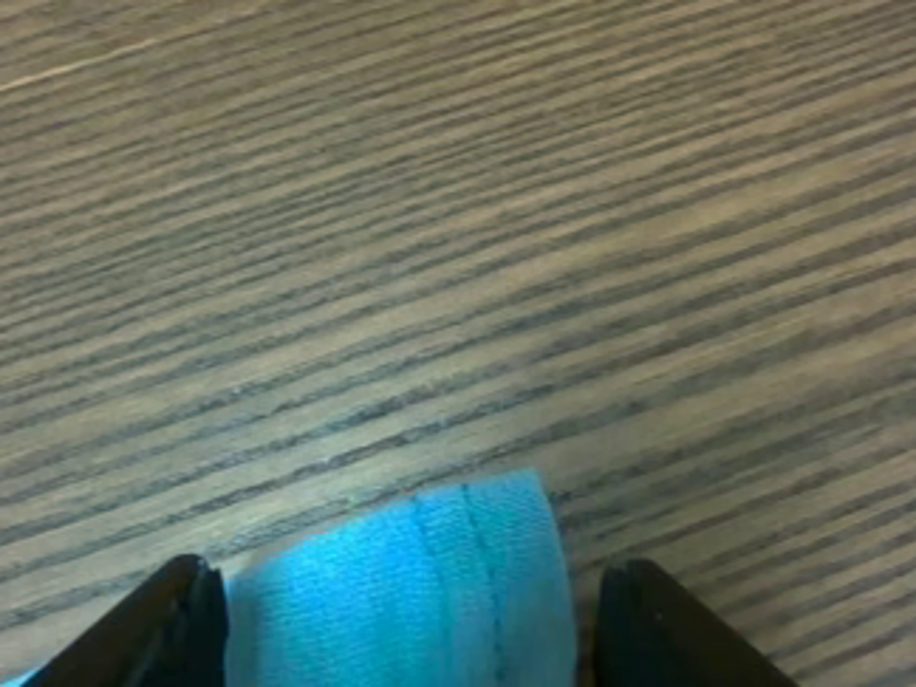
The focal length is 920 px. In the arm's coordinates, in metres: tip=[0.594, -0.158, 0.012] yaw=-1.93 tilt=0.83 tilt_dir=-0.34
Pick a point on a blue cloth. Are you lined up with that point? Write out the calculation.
Blue cloth: at (400, 637)
Where the gripper would land if lowered straight down: (408, 612)
Error right in the image ≈ 0.000 m
Error up in the image ≈ -0.002 m
Image right, in the arm's axes = (cos(yaw), sin(yaw)) = (cos(-1.93), sin(-1.93)) = (-0.352, -0.936)
Image up, in the arm's axes = (-sin(yaw), cos(yaw)) = (0.936, -0.352)
Move = error right · image right + error up · image up = 0.000 · (-0.352, -0.936) + (-0.002) · (0.936, -0.352) = (-0.002, 0.001) m
New position = tip + move = (0.594, -0.158) + (-0.002, 0.001) = (0.592, -0.157) m
Length of the move = √((-0.002)² + 0.001²) = 0.002 m
Lined up (within 0.02 m)? 0.002 < 0.02, so yes
